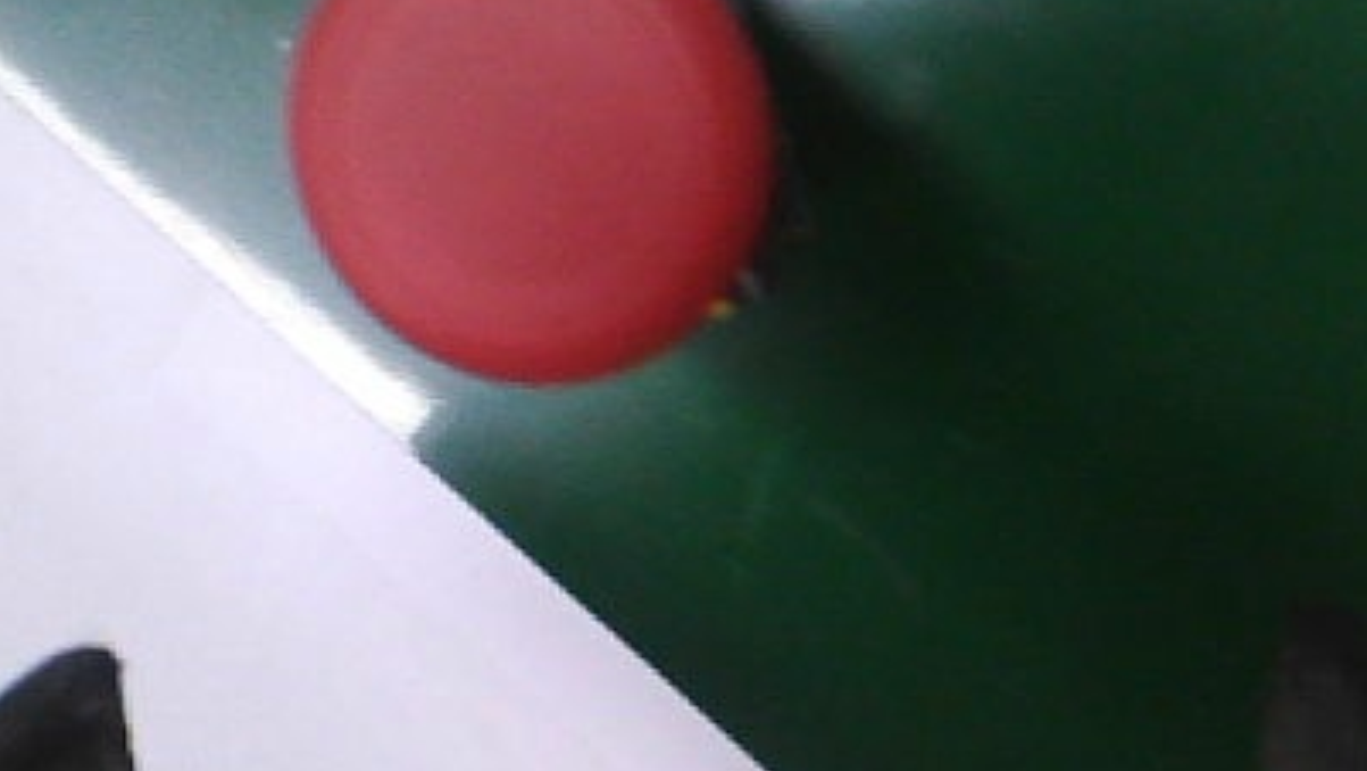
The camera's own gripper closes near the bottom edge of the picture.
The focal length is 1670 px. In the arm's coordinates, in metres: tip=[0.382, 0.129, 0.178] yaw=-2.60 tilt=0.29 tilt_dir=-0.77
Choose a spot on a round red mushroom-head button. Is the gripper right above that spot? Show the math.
Round red mushroom-head button: pixel (530, 100)
Spot straight below the gripper: (777, 500)
Gap right in the image ≈ -0.017 m
Gap up in the image ≈ 0.048 m
Image right, in the arm's axes = (cos(yaw), sin(yaw)) = (cos(-2.60), sin(-2.60)) = (-0.857, -0.516)
Image up, in the arm's axes = (-sin(yaw), cos(yaw)) = (0.516, -0.857)
Move = gap right · image right + gap up · image up = -0.017 · (-0.857, -0.516) + 0.048 · (0.516, -0.857) = (0.039, -0.032) m
New position = tip + move = (0.382, 0.129) + (0.039, -0.032) = (0.421, 0.097) m
Length of the move = √(0.039² + (-0.032)²) = 0.050 m
Lined up (within 0.02 m)? 0.050 ≥ 0.02, so no
